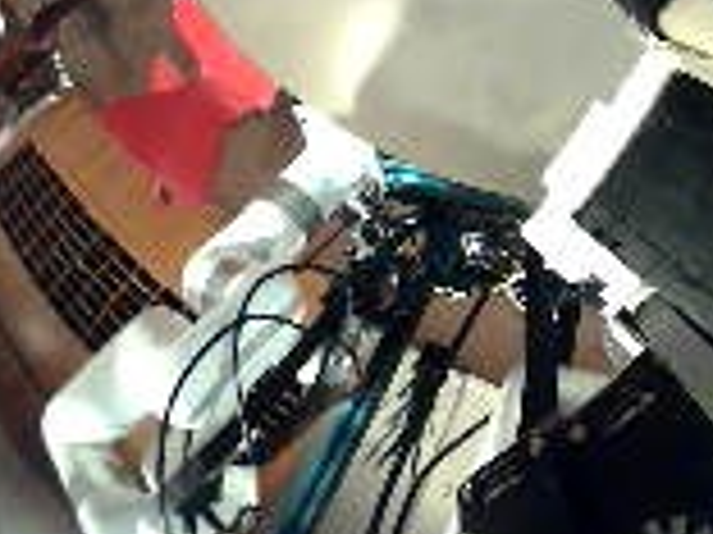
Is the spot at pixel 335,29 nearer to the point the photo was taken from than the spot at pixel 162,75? Yes
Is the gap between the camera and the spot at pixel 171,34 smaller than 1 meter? No
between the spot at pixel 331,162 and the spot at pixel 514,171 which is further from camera The spot at pixel 331,162
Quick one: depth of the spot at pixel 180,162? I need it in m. 1.005 meters
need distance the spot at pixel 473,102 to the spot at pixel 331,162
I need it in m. 0.267 meters
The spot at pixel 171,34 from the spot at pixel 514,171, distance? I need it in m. 2.151 meters
